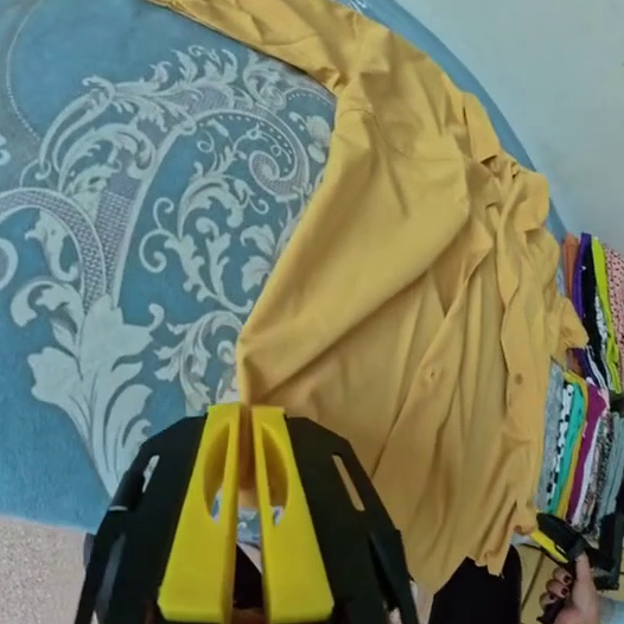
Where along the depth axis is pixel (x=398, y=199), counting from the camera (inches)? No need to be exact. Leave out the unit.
15
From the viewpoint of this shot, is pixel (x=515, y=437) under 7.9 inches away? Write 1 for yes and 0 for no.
0
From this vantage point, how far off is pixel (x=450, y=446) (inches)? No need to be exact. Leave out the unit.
14
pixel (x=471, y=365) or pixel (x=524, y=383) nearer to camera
pixel (x=471, y=365)
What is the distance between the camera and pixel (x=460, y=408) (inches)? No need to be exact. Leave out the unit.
15
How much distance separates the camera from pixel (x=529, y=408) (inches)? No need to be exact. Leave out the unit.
20
